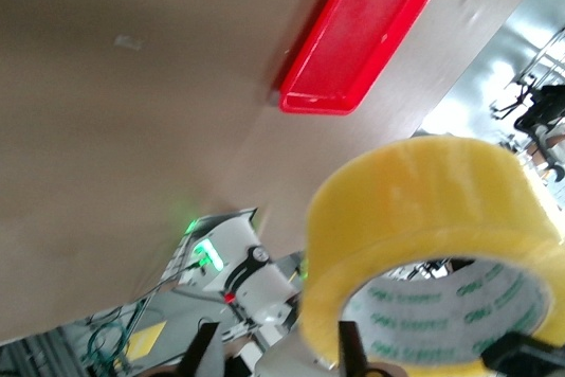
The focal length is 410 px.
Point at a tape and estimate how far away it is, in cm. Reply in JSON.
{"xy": [420, 199], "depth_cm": 18.5}
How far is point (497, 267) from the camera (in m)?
0.274
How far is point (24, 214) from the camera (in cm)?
58.2
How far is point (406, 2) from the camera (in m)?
0.836
